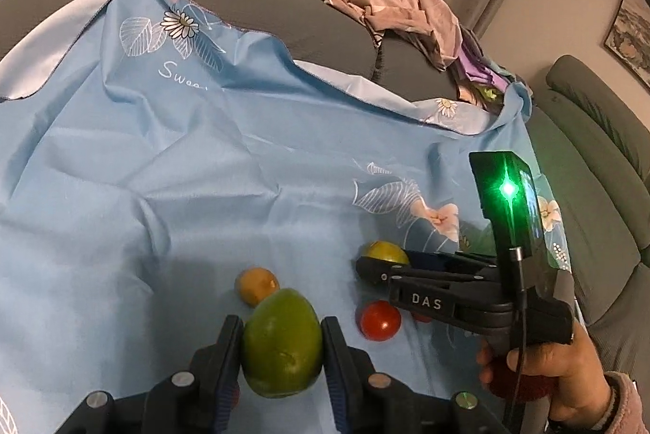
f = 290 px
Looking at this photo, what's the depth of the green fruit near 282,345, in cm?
I'd say 10.0 cm.
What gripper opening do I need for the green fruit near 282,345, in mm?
About 30 mm across.
